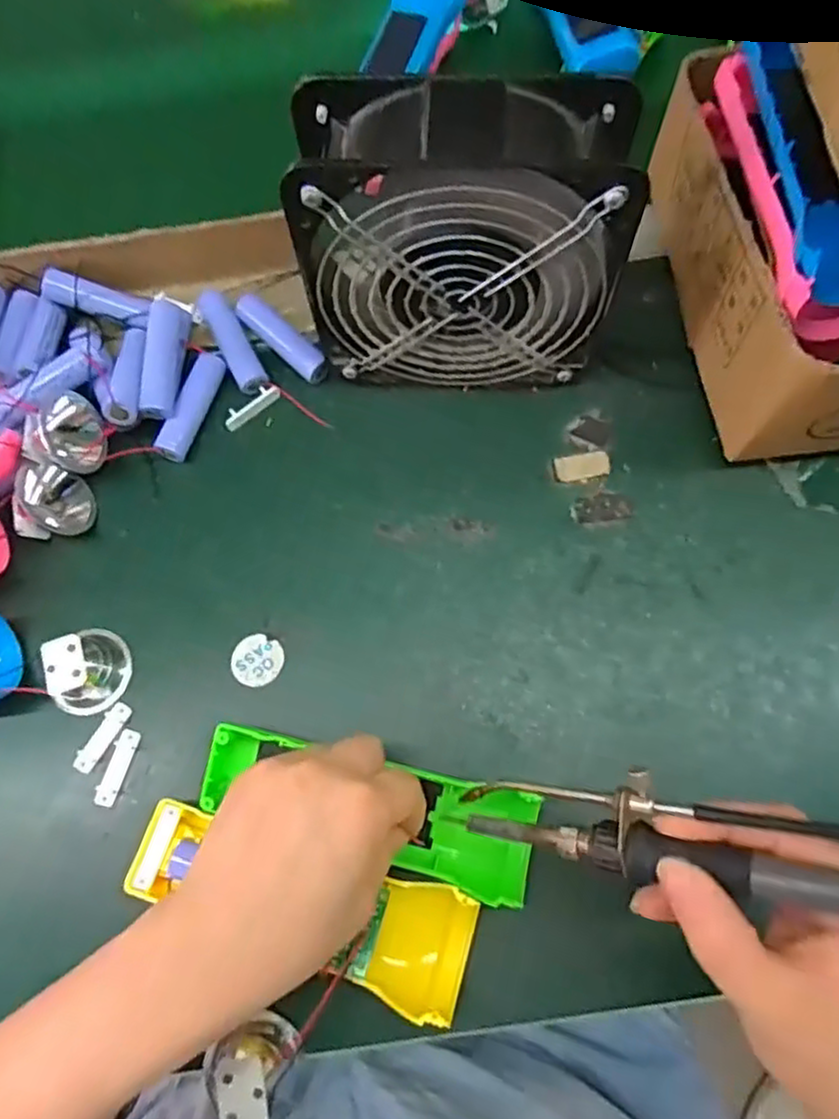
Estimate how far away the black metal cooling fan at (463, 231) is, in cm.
33.8
